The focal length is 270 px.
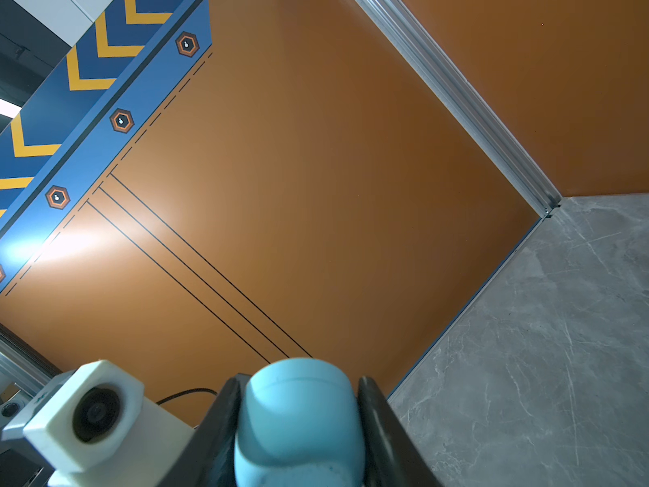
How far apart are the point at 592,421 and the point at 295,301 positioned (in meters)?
0.468

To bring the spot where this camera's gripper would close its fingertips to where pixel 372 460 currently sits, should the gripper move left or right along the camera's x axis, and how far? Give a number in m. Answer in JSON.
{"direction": "right", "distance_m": 0.022}

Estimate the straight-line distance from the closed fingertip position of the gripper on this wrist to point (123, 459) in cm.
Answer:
11.4

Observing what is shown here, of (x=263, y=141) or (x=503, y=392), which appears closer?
(x=503, y=392)

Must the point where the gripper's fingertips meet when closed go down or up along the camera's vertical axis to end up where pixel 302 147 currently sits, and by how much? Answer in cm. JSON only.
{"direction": "up", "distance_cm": 24.2}

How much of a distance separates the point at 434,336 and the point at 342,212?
35.4cm

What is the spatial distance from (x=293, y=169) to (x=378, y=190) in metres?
0.194

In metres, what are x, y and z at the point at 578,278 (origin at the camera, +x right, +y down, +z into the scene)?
(0.417, 0.053, 0.495)

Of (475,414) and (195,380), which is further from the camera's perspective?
(195,380)

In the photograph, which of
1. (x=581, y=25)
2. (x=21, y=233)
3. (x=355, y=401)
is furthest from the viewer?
(x=21, y=233)

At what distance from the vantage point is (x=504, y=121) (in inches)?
24.45

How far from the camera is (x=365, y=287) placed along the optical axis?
63.9 centimetres

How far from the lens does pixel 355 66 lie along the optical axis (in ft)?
1.928

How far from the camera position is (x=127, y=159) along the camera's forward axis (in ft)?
1.726

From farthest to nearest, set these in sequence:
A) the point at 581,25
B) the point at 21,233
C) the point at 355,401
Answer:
the point at 21,233 → the point at 581,25 → the point at 355,401

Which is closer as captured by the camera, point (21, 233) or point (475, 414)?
point (475, 414)

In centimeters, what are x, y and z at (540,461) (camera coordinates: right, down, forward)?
(26.5, 25.3, 37.2)

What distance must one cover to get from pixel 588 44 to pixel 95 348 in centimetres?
100.2

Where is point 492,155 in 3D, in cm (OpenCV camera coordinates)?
(38.3, -19.1, 66.1)

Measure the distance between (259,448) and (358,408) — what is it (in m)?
0.031

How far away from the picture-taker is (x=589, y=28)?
40.9cm

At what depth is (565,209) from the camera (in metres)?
0.616

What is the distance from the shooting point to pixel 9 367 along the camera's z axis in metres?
0.497

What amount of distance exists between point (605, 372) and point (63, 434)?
21.53 inches

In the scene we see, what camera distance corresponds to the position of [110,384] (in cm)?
12.8

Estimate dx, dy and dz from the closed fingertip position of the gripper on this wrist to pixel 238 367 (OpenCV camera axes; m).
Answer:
(-0.187, 0.214, 0.515)

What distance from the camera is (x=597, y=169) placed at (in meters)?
0.564
